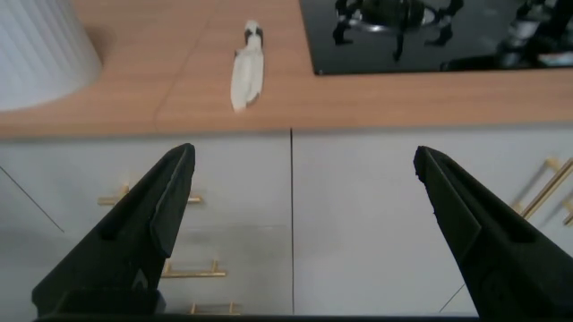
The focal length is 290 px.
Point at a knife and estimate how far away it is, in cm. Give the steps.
Pixel: (245, 66)
Opposite edges: (233, 64), (263, 68)
Size in pixels = √((263 − 233)² + (68 − 64)²) = 30 px
Actual size ≈ 4.3 cm
Distance from the camera = focal length × actual size / size in pixels = 290 × 4.3 / 30 = 41.6 cm
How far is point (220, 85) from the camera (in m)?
0.392
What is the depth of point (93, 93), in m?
0.386
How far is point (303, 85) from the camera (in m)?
0.387
